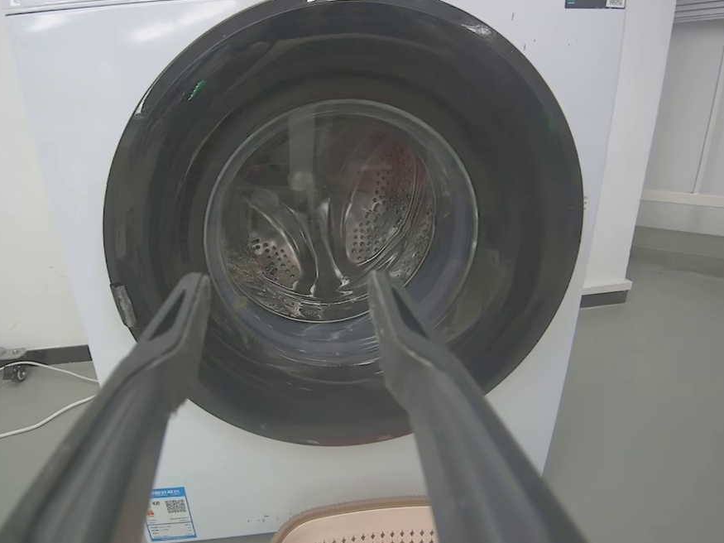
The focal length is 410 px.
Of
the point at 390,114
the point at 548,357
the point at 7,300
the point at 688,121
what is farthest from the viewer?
the point at 688,121

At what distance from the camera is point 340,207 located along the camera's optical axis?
490 millimetres

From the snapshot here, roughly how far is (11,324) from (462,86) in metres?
1.21

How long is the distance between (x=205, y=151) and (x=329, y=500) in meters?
0.52

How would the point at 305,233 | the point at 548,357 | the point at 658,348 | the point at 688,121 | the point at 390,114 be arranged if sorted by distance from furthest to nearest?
the point at 688,121 → the point at 658,348 → the point at 548,357 → the point at 305,233 → the point at 390,114

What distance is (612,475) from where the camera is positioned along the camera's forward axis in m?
0.78

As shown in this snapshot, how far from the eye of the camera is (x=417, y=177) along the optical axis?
0.49 meters

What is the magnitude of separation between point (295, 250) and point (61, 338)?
35.90 inches

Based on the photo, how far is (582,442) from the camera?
84.7 cm

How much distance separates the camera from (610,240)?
4.212 ft

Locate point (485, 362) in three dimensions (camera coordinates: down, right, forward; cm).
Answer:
(10.4, 13.9, 49.8)

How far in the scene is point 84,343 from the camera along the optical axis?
1.01 meters

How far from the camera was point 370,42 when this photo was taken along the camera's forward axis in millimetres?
354

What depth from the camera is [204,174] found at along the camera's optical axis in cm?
39.0

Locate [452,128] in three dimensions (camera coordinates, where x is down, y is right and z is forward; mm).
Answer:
(-140, 86, 411)

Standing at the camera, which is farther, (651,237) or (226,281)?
(651,237)

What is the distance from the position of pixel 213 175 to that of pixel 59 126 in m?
0.15

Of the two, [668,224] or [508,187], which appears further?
[668,224]

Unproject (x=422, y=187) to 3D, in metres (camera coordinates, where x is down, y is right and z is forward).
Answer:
(-0.101, 0.070, 0.502)

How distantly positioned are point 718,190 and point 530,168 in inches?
56.84

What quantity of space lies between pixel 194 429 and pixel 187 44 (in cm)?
45.1

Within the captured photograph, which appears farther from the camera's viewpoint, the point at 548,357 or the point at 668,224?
the point at 668,224

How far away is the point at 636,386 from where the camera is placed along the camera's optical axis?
3.271ft
